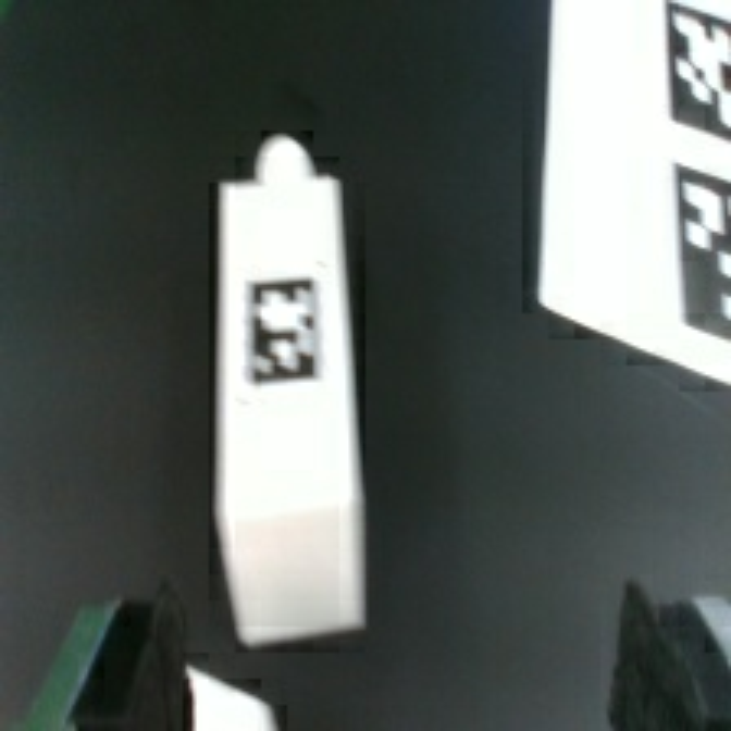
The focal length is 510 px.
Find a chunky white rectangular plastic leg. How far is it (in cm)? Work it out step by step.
Location: (288, 461)
Edges: (218, 395), (351, 385)
Apparent span = sqrt((351 - 218)^2 + (395 - 385)^2) = 133 px
Real span ≈ 3.7 cm
Depth = focal length * real span / apparent span = 510 * 3.7 / 133 = 14.2 cm
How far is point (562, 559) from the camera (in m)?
0.168
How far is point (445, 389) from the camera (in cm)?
18.5
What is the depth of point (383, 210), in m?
0.208
